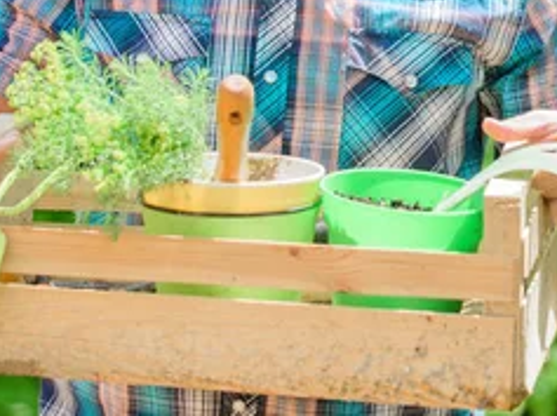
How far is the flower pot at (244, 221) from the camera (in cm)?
257.5
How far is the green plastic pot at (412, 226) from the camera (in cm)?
257.1
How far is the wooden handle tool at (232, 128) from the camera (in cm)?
257.9
